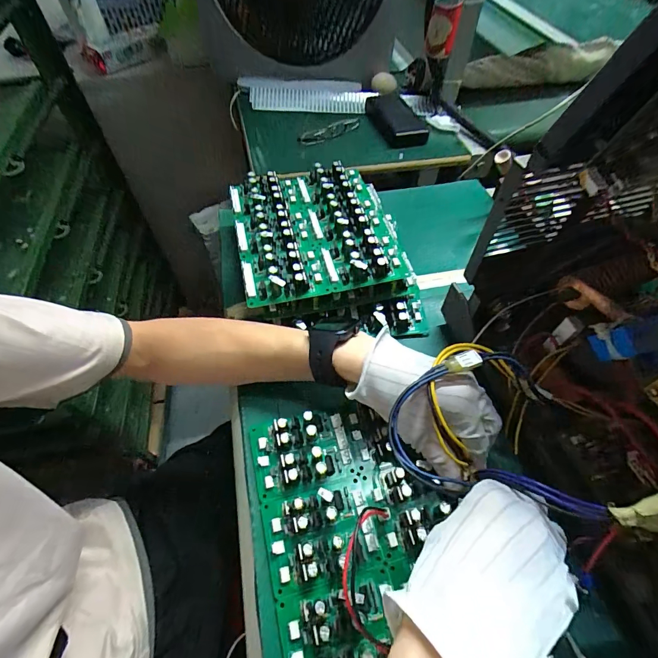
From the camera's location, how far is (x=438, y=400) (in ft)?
0.935

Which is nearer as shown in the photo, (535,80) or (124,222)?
(535,80)

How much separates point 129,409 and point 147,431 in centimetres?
14.0

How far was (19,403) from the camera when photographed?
13.60 inches

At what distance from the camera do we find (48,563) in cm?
31.3

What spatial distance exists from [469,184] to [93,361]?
54.6 centimetres

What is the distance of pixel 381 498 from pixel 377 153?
573 mm

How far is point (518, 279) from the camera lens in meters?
0.331

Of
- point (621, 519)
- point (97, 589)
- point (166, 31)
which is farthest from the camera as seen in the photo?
point (166, 31)

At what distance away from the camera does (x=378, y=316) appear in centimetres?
40.9

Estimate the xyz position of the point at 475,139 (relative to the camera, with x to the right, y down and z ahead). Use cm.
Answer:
(28.5, -36.8, 71.8)

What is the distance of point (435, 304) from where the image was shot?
423 mm

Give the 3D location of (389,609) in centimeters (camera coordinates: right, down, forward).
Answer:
(3.5, 16.1, 21.2)

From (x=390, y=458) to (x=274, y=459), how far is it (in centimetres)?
10.5

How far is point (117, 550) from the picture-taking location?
43.0 cm

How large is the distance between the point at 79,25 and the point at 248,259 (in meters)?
0.845

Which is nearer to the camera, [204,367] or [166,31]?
[204,367]

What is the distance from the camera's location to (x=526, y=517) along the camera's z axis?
8.45 inches

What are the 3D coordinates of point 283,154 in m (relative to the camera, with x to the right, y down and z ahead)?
(-0.090, -0.344, 0.726)

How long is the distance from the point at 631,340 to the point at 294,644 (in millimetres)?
316

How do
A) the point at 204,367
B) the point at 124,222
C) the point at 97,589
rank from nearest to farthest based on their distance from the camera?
the point at 204,367, the point at 97,589, the point at 124,222

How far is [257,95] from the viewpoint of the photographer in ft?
2.385

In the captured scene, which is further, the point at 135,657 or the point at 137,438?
the point at 137,438
